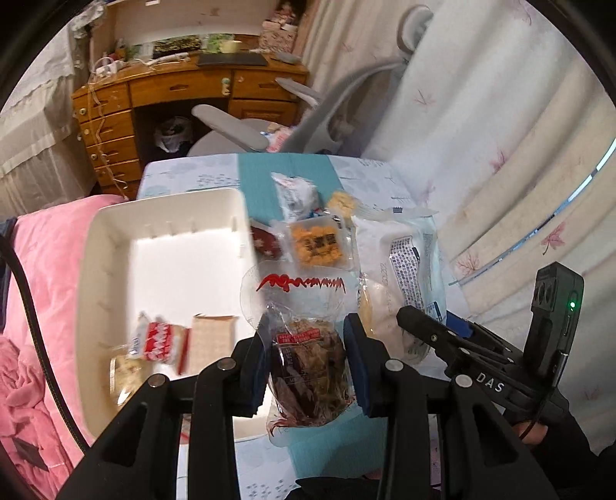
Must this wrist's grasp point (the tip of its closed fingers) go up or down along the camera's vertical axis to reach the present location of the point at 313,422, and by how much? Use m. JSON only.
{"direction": "down", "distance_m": 0.042}

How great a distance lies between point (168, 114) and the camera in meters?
1.12

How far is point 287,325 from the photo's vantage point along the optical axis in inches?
3.92

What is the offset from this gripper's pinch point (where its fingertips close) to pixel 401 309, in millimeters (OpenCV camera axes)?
(78, 6, 50)

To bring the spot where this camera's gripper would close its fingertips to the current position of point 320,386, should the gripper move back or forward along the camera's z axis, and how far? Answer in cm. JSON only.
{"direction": "back", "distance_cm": 3.8}

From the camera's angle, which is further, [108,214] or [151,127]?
[151,127]

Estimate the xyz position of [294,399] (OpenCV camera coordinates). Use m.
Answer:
(-0.005, 0.061, 0.091)

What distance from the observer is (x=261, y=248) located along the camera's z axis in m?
0.36

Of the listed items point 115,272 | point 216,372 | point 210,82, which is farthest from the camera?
point 210,82

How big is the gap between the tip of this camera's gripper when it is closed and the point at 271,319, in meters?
0.03

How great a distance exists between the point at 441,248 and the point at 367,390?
1.771ft

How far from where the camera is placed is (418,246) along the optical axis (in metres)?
0.19

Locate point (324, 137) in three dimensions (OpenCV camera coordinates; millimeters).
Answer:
(50, -339, 592)

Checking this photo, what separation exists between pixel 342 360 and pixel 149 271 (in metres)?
0.33

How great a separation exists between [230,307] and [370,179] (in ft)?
1.49

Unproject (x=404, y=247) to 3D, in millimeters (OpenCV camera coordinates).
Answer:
(83, -11, 189)

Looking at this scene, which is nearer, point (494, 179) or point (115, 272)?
point (115, 272)

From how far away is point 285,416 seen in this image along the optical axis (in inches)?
3.68

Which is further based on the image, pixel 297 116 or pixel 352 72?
pixel 297 116

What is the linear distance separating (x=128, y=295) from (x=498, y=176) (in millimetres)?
665

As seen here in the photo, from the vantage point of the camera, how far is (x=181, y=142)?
3.847 feet

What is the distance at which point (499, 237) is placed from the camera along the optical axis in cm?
34.9

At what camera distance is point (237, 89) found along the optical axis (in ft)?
2.71

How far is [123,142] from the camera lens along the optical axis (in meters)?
0.81

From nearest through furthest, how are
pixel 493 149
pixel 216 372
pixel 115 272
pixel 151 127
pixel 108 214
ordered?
1. pixel 216 372
2. pixel 108 214
3. pixel 115 272
4. pixel 493 149
5. pixel 151 127

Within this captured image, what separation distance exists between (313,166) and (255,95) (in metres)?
0.69

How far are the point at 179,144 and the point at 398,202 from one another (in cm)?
130.3
